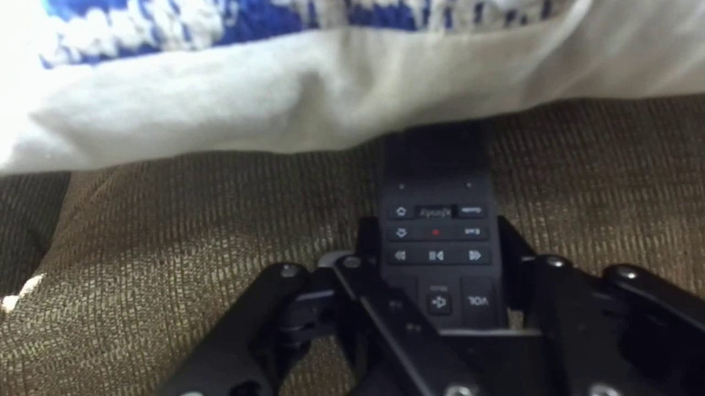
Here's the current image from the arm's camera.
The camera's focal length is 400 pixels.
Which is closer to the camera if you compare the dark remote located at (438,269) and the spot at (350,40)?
the spot at (350,40)
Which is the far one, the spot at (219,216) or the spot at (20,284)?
the spot at (20,284)
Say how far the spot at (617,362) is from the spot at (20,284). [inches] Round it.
about 13 in
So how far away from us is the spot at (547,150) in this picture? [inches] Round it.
about 7 in
